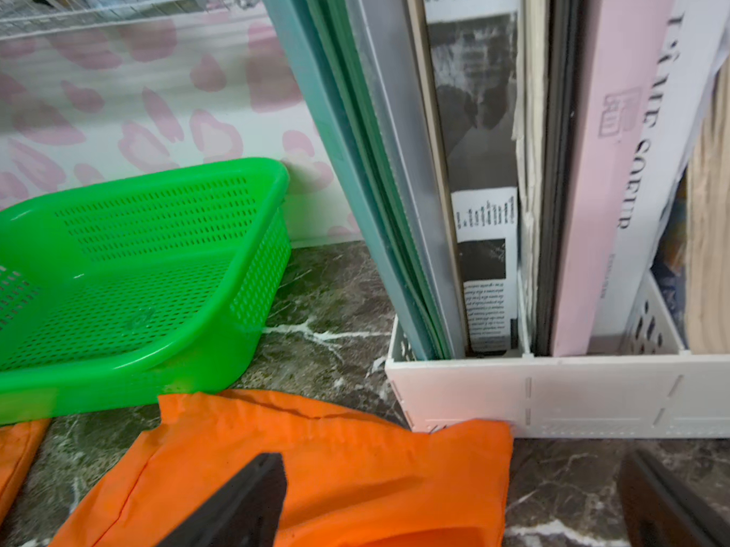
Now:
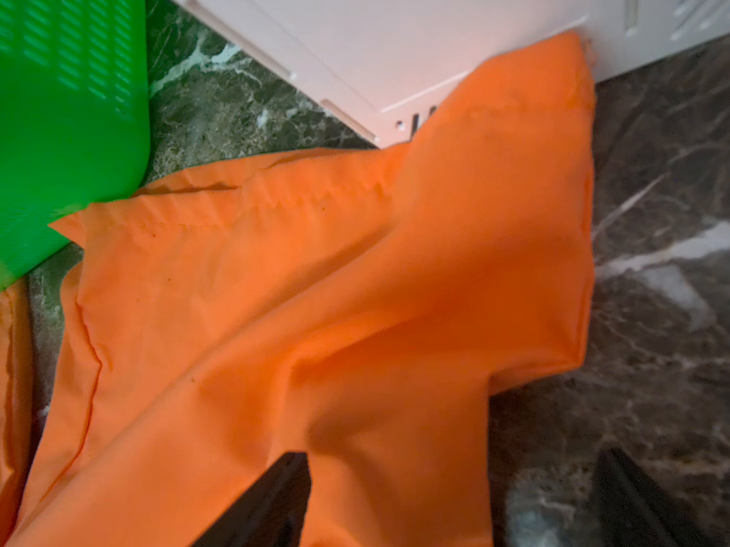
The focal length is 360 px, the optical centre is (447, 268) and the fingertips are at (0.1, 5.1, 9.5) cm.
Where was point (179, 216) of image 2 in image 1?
[257, 422]
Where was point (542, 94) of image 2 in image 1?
[495, 444]
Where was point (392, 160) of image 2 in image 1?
[419, 440]
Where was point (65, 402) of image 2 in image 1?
[62, 546]
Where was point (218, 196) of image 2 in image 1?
[295, 419]
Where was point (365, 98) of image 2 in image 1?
[421, 412]
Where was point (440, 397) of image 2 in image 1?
out of view
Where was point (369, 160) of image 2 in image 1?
[406, 435]
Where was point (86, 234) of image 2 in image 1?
[181, 411]
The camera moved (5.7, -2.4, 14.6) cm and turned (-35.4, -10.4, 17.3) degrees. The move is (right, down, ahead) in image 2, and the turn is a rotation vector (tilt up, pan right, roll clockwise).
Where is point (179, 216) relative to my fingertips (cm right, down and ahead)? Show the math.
Same point in image 1: (257, 422)
Lens distortion: small
Corrected for the turn = (257, 422) rotated by (35.4, 10.4, -17.3) degrees = (361, 223)
Shift in x = 361 − 179 = 182 px
Pixels from centre = 361 − 447 = -86 px
Depth = (focal length × move right − pixels from centre × move ahead) ÷ shift = (360 × 5.7 − (-86) × 14.6) ÷ 182 = (2052 − (-1255.6)) ÷ 182 = 3307.6 ÷ 182 = 18.2 cm
Right of the camera ≈ -13.6 cm
Down from the camera ≈ -2.4 cm
From the fingertips = (right, down, depth) − fingertips = (-13.6, -2.4, 18.2) − (0.1, 5.1, 9.5) = (-13.7, -7.5, 8.7) cm
Between the fingers? no
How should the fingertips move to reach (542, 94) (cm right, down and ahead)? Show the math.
Same point in image 1: (495, 444)
Lens distortion: small, but non-square pixels can throw off triangulation
Depth ≈ 8.9 cm
Right of the camera ≈ 2.4 cm
Down from the camera ≈ -4.0 cm
From the fingertips = (right, down, depth) − fingertips = (2.4, -4.0, 8.9) − (0.1, 5.1, 9.5) = (2.3, -9.1, -0.6) cm
Between the fingers? no
